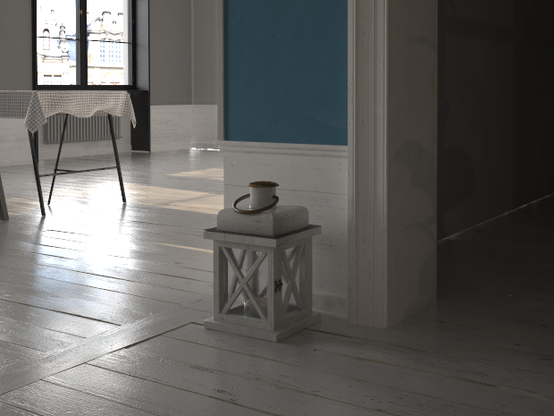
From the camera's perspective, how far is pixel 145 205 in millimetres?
5453

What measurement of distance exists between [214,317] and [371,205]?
2.09 feet

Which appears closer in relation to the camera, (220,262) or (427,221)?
(220,262)

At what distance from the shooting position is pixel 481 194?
4664 millimetres

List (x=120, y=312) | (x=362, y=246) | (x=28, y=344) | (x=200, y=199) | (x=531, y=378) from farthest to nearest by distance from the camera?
(x=200, y=199), (x=120, y=312), (x=362, y=246), (x=28, y=344), (x=531, y=378)

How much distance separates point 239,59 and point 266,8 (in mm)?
217

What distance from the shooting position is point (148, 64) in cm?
989

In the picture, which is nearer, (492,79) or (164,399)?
(164,399)

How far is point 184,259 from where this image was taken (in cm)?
371

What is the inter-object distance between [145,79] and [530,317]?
7856mm

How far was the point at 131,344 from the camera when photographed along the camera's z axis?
2.50 metres

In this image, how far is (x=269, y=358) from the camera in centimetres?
237

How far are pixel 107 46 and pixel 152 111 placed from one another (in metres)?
42.8

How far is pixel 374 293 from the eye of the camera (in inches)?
105

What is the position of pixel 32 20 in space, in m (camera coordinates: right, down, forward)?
(-2.64, -2.02, 8.36)

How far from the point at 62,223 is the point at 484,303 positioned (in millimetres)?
2709

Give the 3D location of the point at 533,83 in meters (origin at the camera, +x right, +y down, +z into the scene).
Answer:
(1.79, -0.86, 5.45)

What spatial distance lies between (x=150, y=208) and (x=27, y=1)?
4.18 meters

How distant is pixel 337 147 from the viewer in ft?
8.77

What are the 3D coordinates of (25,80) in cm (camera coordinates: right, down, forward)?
(-270, -136, 839)

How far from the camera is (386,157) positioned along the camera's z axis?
258cm

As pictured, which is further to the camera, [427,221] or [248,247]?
[427,221]

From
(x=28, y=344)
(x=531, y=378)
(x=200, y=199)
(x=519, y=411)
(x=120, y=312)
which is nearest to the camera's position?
(x=519, y=411)
